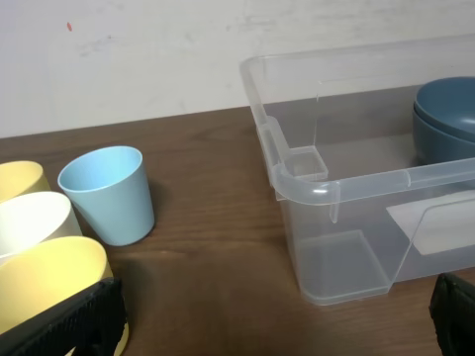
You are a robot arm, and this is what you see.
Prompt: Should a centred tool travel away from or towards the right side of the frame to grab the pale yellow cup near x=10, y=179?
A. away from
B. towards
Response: A

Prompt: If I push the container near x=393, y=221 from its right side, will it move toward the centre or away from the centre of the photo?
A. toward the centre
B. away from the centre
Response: A

